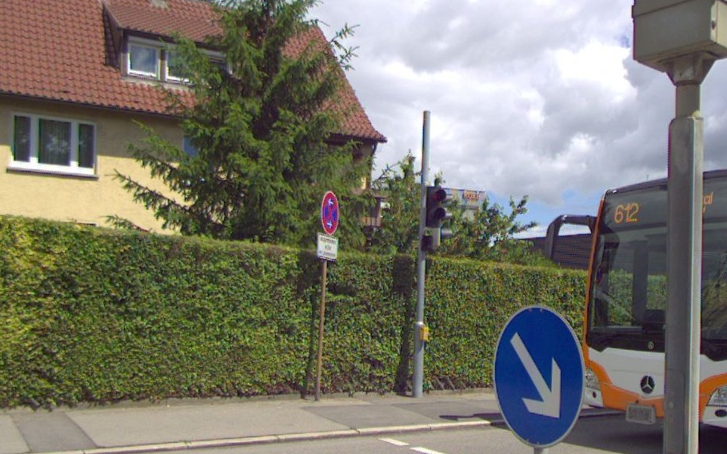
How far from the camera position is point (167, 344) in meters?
10.2

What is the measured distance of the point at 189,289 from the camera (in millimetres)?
10411

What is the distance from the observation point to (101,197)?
74.0ft

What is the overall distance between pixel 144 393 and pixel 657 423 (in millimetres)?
7589

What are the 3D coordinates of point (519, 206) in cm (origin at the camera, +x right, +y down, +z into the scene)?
(536, -65, 2700)

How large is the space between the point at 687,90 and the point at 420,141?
806 centimetres

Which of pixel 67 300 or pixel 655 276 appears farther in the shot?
pixel 67 300

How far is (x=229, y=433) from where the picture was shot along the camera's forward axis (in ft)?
27.9

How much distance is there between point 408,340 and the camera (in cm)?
1209

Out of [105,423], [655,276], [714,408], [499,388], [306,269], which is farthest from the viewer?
[306,269]

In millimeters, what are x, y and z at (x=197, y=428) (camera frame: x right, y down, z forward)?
(-1788, 2105, 8463)

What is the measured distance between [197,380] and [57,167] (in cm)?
1345

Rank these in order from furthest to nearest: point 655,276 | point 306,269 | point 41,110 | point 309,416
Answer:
1. point 41,110
2. point 306,269
3. point 309,416
4. point 655,276

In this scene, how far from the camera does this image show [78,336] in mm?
9704

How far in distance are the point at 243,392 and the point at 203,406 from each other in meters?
0.99

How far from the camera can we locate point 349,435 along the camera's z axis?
8750 millimetres

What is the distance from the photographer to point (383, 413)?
9930 millimetres

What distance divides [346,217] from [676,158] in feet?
36.9

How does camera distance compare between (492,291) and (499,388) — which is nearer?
(499,388)

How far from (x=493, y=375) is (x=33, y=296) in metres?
7.32

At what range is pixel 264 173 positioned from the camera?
1368 centimetres

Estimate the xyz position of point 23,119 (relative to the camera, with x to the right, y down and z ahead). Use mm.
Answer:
(-9081, -2720, 21905)
